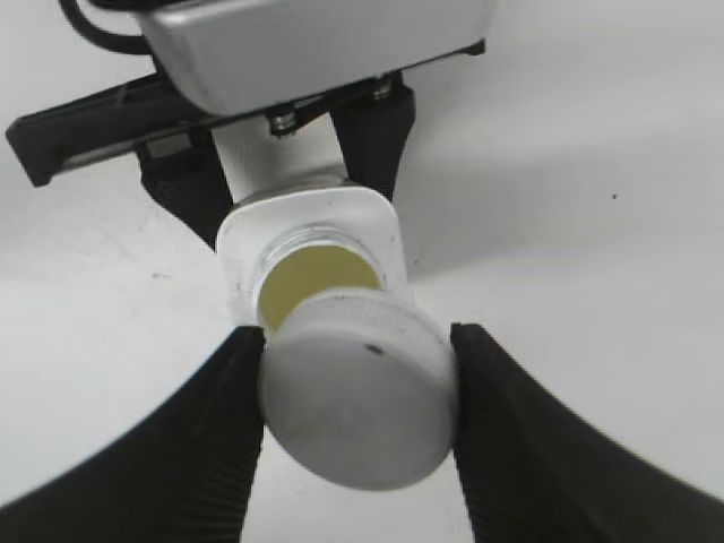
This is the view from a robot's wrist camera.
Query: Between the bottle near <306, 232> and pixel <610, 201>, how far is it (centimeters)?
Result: 17.0 centimeters
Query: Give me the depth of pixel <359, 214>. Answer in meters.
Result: 0.162 meters
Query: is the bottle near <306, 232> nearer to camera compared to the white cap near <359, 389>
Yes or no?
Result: no
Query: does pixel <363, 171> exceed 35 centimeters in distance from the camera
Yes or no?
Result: no
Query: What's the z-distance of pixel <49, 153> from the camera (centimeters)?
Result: 17.0 centimeters
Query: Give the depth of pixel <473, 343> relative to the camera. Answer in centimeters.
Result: 10.6 centimeters
